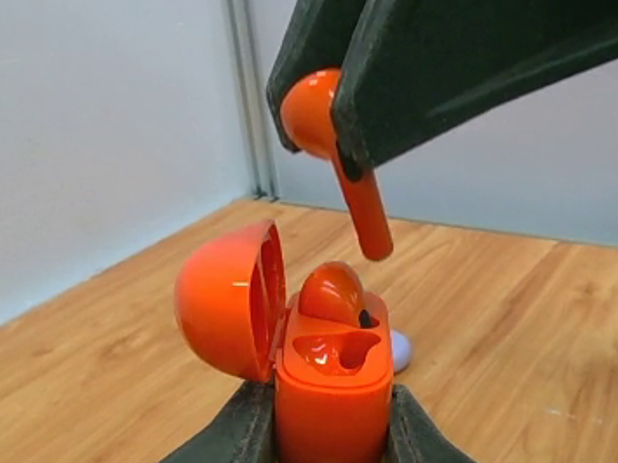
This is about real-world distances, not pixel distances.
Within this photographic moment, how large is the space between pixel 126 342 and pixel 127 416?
0.405 feet

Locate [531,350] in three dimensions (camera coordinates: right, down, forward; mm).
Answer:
(180, 96, 537)

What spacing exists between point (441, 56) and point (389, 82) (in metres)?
0.011

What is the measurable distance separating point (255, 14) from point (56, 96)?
0.322m

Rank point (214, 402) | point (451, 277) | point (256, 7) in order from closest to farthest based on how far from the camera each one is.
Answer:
point (214, 402)
point (451, 277)
point (256, 7)

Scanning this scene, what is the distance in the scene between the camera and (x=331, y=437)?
0.109 metres

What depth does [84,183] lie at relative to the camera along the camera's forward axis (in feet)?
2.613

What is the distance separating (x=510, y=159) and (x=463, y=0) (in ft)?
2.461

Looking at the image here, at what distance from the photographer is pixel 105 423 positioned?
20.25 inches

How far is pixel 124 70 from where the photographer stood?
82.9cm

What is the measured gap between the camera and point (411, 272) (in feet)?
2.282

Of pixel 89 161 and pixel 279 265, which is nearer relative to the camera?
pixel 279 265

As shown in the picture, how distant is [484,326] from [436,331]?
0.042 metres

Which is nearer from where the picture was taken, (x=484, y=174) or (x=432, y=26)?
(x=432, y=26)

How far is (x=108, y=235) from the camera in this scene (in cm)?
83.3

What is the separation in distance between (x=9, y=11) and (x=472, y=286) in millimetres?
529

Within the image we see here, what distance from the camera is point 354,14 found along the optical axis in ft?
0.404

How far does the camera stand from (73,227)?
79.0 centimetres

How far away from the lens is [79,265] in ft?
2.631

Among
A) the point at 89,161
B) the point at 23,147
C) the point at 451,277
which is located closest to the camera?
the point at 451,277

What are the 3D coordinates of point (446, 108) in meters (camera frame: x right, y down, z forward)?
(0.022, -0.019, 0.111)

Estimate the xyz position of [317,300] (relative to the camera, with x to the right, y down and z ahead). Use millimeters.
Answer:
(2, 13, 126)

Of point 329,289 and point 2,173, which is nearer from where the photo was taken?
point 329,289
